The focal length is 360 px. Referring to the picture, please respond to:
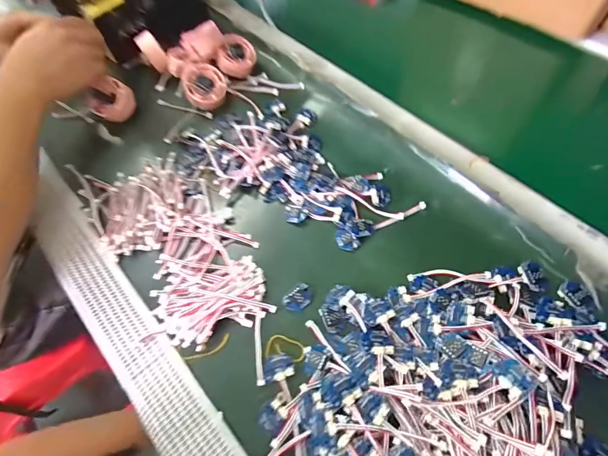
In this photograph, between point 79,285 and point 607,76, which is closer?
point 79,285

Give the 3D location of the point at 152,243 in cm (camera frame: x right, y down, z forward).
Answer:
(-17.2, 1.7, 41.0)

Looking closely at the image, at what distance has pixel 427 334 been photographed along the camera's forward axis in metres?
0.328

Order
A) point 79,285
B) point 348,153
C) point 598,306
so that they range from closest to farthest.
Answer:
point 598,306 < point 79,285 < point 348,153

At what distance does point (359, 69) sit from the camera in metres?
0.931

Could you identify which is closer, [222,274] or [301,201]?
[222,274]

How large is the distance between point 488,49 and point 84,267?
0.760m

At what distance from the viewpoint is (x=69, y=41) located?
0.433 m

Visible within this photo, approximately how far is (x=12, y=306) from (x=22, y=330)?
41 mm

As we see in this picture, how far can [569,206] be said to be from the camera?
652 mm

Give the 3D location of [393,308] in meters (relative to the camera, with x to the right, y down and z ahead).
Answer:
(0.085, 0.077, 0.344)

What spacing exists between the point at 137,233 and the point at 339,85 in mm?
328

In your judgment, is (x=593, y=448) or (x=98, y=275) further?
(x=98, y=275)

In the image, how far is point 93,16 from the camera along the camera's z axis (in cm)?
51.8

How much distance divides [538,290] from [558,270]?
0.031 meters

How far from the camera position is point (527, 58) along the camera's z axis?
642 millimetres

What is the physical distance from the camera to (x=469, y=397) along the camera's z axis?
286 mm

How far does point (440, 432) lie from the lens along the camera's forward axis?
0.285 meters

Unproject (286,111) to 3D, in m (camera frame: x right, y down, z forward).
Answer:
(-0.024, -0.161, 0.500)

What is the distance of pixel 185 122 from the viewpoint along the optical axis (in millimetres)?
500

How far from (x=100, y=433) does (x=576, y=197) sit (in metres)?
0.801

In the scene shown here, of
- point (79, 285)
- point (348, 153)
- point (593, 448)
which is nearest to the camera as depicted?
point (593, 448)

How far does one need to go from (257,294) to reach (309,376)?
0.094 meters
